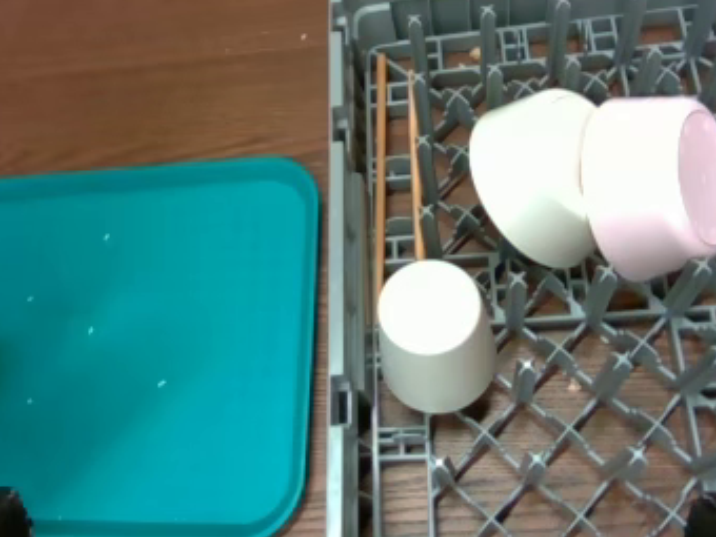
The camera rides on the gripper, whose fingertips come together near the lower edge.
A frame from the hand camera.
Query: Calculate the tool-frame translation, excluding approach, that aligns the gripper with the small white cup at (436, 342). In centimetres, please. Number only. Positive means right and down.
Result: (4.2, 11.2)
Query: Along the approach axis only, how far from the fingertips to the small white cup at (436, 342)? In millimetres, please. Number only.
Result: 246
